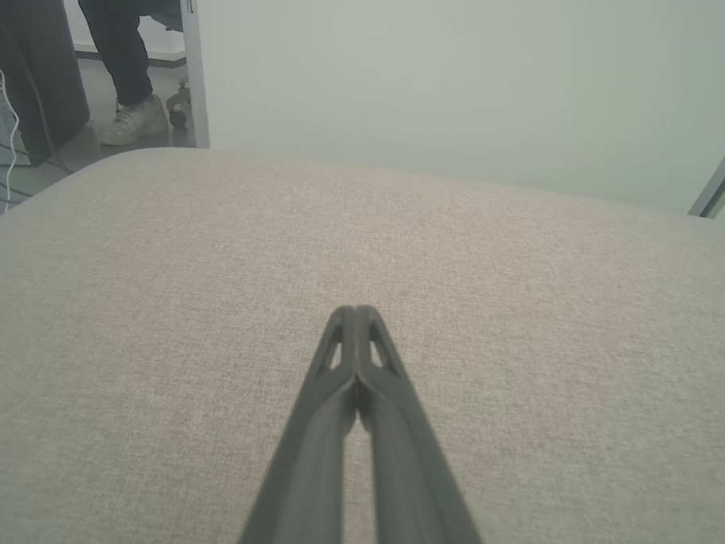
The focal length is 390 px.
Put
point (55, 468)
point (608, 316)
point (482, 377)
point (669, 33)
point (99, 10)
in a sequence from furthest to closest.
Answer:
point (99, 10)
point (669, 33)
point (608, 316)
point (482, 377)
point (55, 468)

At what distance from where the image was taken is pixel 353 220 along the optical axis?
0.326 metres

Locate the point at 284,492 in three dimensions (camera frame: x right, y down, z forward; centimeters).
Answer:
(-1.2, 3.3, 5.9)

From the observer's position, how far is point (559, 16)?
0.566 meters

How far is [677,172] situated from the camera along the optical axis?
69.1cm

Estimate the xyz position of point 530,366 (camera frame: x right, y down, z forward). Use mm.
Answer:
(93, 53, 216)

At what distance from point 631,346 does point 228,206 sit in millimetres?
307

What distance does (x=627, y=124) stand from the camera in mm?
651

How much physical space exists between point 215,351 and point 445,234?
0.198 meters

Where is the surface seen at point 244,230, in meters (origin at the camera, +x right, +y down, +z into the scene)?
(-0.090, -0.031, 0.297)

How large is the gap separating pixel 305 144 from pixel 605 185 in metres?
0.563

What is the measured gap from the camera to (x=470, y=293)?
0.854 feet

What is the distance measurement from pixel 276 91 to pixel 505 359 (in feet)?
2.023

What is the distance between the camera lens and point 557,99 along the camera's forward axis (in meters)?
0.637

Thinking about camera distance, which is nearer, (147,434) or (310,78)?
(147,434)

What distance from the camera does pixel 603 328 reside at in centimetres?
24.5

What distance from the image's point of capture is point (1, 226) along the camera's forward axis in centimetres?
28.6

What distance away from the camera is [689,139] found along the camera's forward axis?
25.79 inches

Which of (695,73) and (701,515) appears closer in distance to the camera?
(701,515)

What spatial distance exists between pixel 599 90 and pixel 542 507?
0.682 m

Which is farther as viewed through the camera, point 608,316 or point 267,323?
point 608,316

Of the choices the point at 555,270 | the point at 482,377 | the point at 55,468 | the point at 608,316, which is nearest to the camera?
the point at 55,468

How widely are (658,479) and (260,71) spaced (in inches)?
27.98
